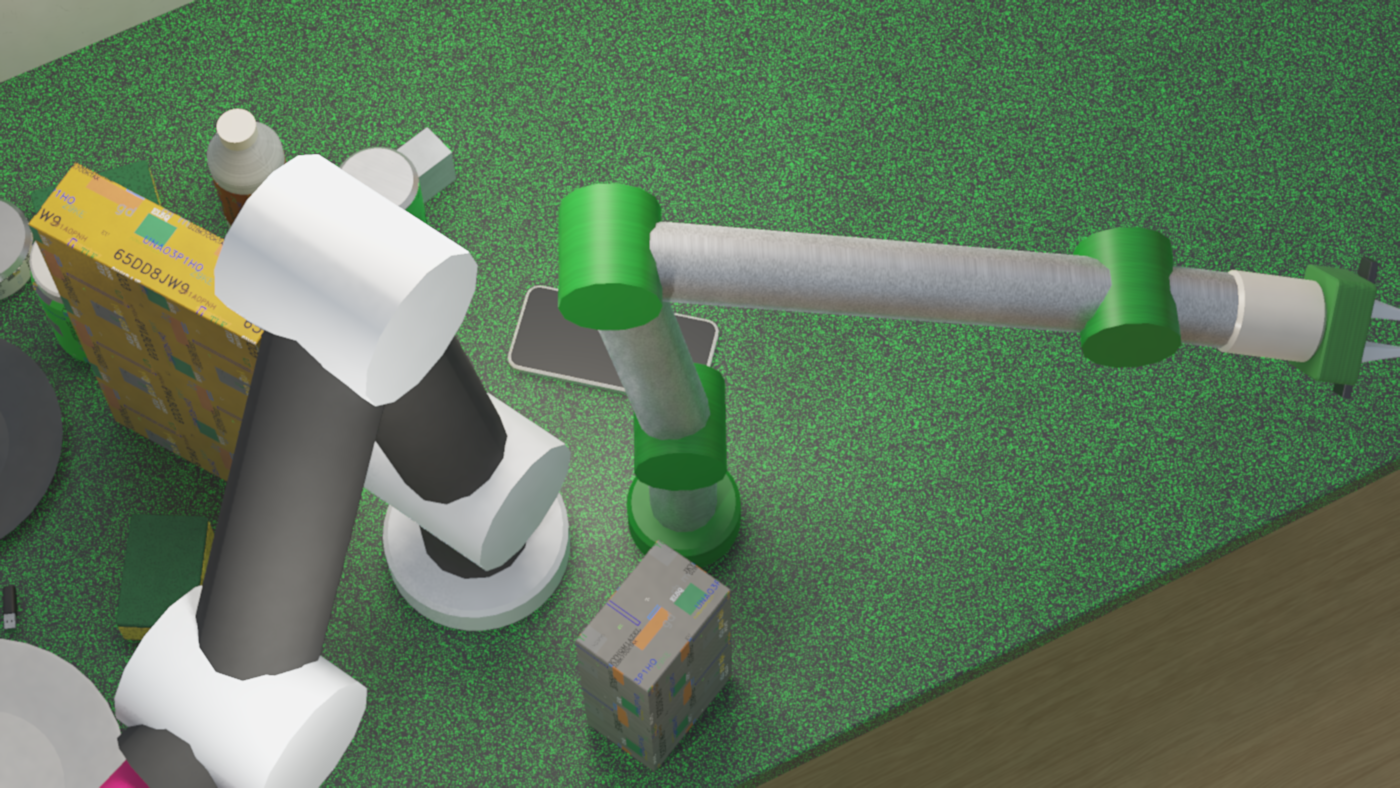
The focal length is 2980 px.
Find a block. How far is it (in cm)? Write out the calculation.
Position in the image: (430, 162)
Edges: (410, 140), (444, 186)
Size in the image = sqrt((444 - 410)^2 + (186 - 140)^2) = 57 px
True size: about 4.8 cm
Distance = focal length * true size / size in the image = 2980 * 4.8 / 57 = 250.9 cm
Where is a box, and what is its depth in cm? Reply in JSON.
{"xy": [656, 655], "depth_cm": 208.1}
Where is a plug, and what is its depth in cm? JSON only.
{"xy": [9, 607], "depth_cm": 227.9}
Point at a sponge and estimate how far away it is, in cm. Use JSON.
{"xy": [160, 568], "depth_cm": 226.8}
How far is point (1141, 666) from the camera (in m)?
3.016
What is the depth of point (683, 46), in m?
2.505
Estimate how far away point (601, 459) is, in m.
2.339
